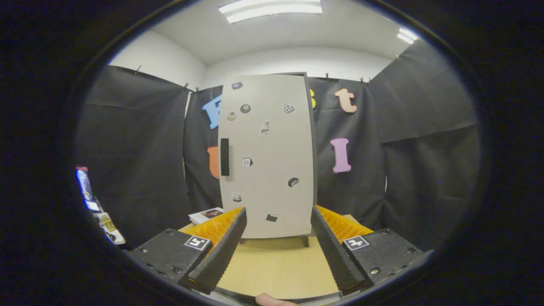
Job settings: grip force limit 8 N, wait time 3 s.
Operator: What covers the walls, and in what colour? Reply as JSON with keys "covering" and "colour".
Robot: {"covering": "curtains", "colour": "black"}
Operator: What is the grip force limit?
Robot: 8 N
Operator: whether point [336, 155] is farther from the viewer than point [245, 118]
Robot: Yes
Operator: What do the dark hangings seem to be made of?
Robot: They seem to be made of fabric.
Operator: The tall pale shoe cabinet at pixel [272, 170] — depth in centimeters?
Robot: Around 49.1 cm
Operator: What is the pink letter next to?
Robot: The pink letter is to the right of the tall pale cabinet, on the black curtain.
